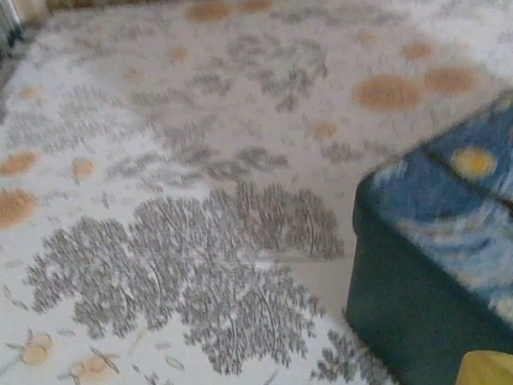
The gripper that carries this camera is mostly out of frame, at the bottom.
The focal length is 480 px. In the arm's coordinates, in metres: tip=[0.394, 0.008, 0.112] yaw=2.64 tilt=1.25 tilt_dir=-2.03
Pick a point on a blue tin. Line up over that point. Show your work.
Blue tin: pixel (480, 242)
Where the gripper would land: below the image
Offset right in the image ≈ 0.072 m
Offset up in the image ≈ 0.044 m
Image right, in the arm's axes = (cos(yaw), sin(yaw)) = (cos(2.64), sin(2.64)) = (-0.877, 0.481)
Image up, in the arm's axes = (-sin(yaw), cos(yaw)) = (-0.481, -0.877)
Move = offset right × image right + offset up × image up = 0.072 × (-0.877, 0.481) + 0.044 × (-0.481, -0.877) = (-0.084, -0.004) m
New position = tip + move = (0.394, 0.008) + (-0.084, -0.004) = (0.310, 0.004) m
Distance to move = √((-0.084)² + (-0.004)²) = 0.084 m
Lined up before the move (within 0.02 m)? 0.084 ≥ 0.02, so no
